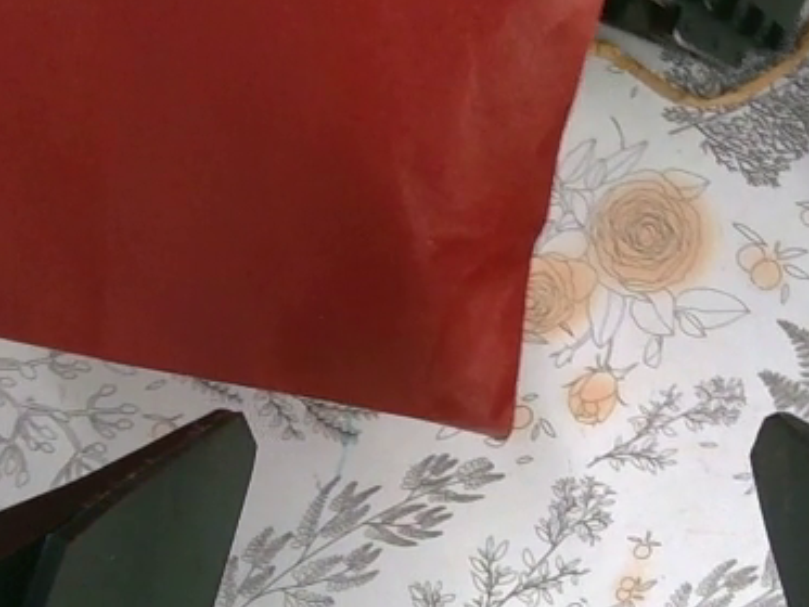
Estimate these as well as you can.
How far in the gripper's pointing direction does the red paper at pixel (200,79) lie beyond the fingertips? Reply in plain English.
Moving straight along its axis, the tool tip reaches the level of the red paper at pixel (200,79) after 0.041m.

What is the lateral distance, with direction, from the gripper tips to the red paper at pixel (200,79)? Reply in plain English.
The left/right displacement of the red paper at pixel (200,79) relative to the tool tip is 0.050m to the left.

